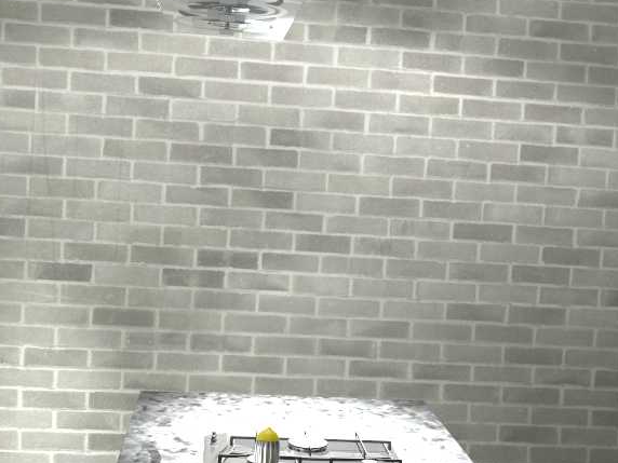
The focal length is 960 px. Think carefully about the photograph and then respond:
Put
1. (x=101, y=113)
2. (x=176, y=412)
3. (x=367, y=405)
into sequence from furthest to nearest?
1. (x=101, y=113)
2. (x=367, y=405)
3. (x=176, y=412)

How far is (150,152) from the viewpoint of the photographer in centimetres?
393

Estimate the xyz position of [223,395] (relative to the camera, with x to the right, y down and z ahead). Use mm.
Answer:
(-268, 512, 3006)

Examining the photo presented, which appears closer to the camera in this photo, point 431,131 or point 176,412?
point 176,412

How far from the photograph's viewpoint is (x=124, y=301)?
398 cm

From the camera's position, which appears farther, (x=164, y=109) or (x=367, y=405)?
(x=164, y=109)

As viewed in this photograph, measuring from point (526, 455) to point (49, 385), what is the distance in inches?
81.1

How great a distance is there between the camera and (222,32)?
2394mm

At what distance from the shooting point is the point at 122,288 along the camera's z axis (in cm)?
397

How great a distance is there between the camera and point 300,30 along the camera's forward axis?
3948mm

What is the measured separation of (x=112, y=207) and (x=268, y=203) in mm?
638

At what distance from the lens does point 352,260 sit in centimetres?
405

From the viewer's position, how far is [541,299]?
4.14m

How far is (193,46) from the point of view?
154 inches

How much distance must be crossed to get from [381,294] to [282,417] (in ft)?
4.46

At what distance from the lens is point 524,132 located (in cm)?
407

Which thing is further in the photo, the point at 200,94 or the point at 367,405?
the point at 200,94

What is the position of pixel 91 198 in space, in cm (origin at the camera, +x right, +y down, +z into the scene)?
(-89, -14, 393)

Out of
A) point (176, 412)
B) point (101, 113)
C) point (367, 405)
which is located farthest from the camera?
point (101, 113)

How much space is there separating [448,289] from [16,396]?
1.85 m

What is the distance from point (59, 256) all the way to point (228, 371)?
2.77 ft

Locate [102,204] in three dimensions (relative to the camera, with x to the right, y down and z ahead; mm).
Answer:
(-847, -111, 3931)

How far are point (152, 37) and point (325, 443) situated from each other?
2067 millimetres
